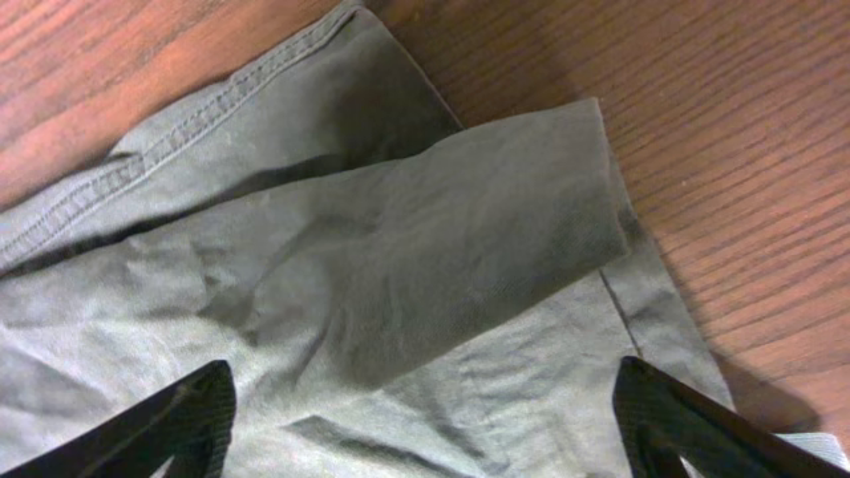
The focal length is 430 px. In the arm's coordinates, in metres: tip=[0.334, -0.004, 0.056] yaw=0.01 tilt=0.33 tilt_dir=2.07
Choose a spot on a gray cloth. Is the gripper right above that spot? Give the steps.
Gray cloth: pixel (423, 292)
Going straight down, the gripper lands at: (448, 313)
Gap right in the image ≈ -0.009 m
Gap up in the image ≈ 0.006 m
Image right, in the arm's axes = (cos(yaw), sin(yaw)) = (cos(0.01), sin(0.01)) = (1.000, 0.010)
Image up, in the arm's axes = (-sin(yaw), cos(yaw)) = (-0.010, 1.000)
Move = gap right · image right + gap up · image up = -0.009 · (1.000, 0.010) + 0.006 · (-0.010, 1.000) = (-0.009, 0.006) m
Goal = tip + move = (0.334, -0.004) + (-0.009, 0.006) = (0.325, 0.002) m
Distance to move = √((-0.009)² + 0.006²) = 0.011 m
Lined up (within 0.02 m)? 0.011 < 0.02, so yes
